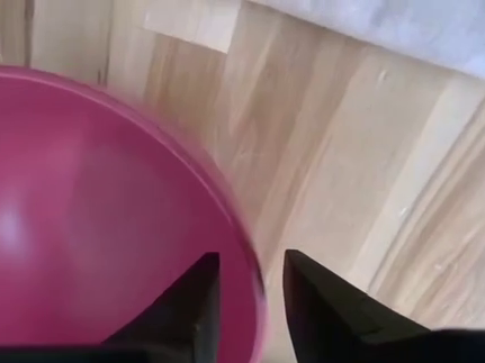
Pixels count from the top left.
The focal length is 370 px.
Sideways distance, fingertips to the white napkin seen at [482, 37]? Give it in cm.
The lateral move that lines the hand up with the white napkin seen at [482, 37] is 8.0 cm to the right.
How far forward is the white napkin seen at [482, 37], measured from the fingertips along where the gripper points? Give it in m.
In the gripper's forward direction, the gap from the tips to the white napkin seen at [482, 37] measures 0.039 m.
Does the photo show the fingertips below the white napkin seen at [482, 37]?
Yes.
